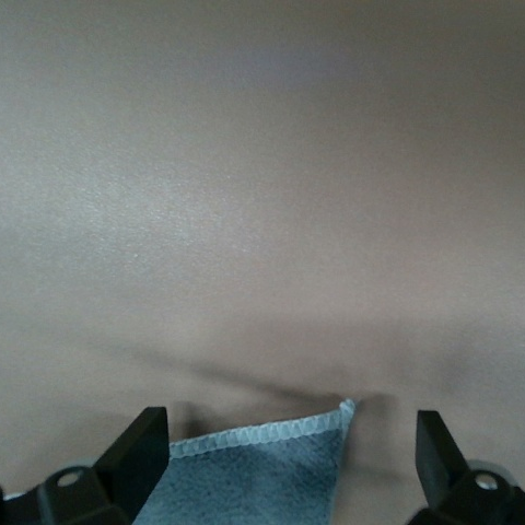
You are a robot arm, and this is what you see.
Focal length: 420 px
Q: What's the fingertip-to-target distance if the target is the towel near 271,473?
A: 21 millimetres
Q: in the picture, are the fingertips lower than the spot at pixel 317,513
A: no
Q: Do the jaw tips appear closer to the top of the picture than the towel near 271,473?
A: yes
